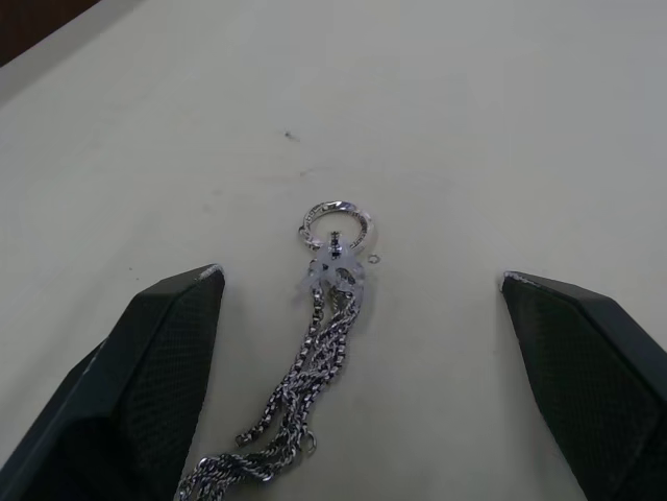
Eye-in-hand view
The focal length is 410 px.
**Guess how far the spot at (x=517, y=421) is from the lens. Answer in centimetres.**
8.7

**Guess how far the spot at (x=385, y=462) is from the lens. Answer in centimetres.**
8.3

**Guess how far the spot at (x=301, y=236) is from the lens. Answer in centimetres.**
11.4

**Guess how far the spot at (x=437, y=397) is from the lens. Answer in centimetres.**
9.0

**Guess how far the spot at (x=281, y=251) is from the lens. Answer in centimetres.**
11.2

